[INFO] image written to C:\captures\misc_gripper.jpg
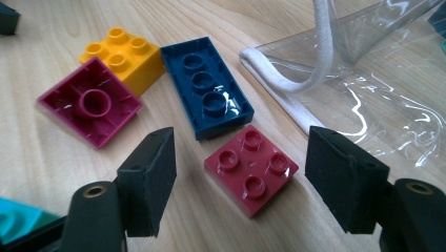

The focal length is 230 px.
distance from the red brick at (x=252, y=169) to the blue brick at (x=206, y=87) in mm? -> about 50 millimeters
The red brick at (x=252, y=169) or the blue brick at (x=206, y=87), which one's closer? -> the red brick
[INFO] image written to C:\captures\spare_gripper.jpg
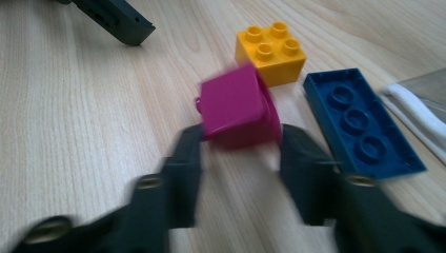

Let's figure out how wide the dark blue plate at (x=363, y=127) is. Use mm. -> about 34 millimeters
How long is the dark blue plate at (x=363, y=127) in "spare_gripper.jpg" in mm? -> about 62 millimeters
